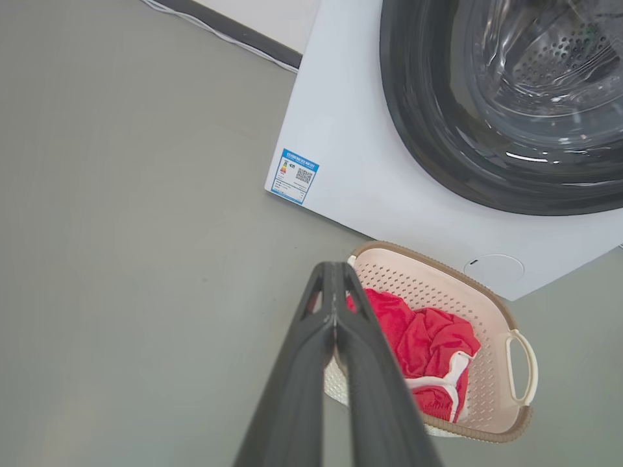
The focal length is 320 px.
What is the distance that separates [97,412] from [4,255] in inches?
10.97

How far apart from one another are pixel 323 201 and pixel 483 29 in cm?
38.2

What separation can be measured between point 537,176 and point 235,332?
0.530 meters

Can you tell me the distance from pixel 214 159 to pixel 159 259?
28.5 cm

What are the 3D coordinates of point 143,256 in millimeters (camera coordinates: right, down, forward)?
(-276, 38, 549)

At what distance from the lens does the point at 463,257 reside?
643 mm

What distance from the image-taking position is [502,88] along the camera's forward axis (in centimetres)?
42.8

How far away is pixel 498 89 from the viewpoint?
42.9 centimetres

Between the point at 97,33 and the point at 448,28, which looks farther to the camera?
the point at 97,33

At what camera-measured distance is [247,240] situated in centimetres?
62.9

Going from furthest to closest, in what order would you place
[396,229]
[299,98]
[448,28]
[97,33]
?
[97,33], [396,229], [299,98], [448,28]

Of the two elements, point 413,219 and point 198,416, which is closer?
point 198,416

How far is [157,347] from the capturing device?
1.512 feet

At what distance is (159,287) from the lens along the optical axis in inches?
20.59

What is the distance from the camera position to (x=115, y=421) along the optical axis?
0.392 meters

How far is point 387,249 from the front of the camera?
51.3 centimetres

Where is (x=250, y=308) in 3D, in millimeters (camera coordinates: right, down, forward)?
(-101, 127, 546)

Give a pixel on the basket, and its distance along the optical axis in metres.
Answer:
(444, 286), 0.543 metres
